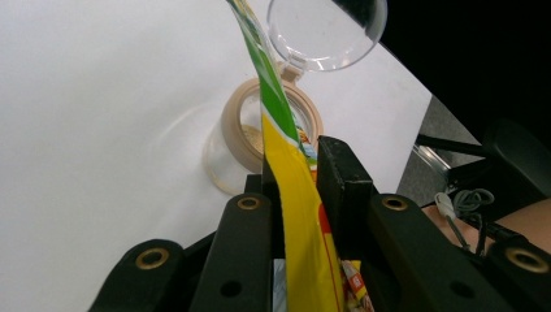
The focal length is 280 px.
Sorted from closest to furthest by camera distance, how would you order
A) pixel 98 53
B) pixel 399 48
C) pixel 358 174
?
pixel 358 174
pixel 98 53
pixel 399 48

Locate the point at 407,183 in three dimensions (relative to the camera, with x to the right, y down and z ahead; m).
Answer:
(0.623, 0.131, 1.330)

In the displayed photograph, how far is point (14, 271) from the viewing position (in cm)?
19.8

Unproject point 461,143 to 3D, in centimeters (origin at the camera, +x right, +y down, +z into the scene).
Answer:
(85.1, -5.8, 127.9)

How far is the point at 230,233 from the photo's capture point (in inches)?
2.51

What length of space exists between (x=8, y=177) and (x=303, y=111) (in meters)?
0.233

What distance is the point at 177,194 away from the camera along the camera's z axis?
25.9cm

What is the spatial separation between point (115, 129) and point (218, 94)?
0.355 feet

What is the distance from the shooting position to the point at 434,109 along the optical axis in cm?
152.1

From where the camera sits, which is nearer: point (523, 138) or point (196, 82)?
point (196, 82)

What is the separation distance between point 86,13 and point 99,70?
0.210ft

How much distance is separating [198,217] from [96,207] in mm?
82

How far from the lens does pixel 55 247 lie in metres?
0.211

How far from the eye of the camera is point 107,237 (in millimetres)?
227

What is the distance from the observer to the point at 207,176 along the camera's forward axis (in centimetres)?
27.5

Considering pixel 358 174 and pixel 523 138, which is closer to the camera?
pixel 358 174

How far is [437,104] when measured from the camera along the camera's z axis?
1.501 m
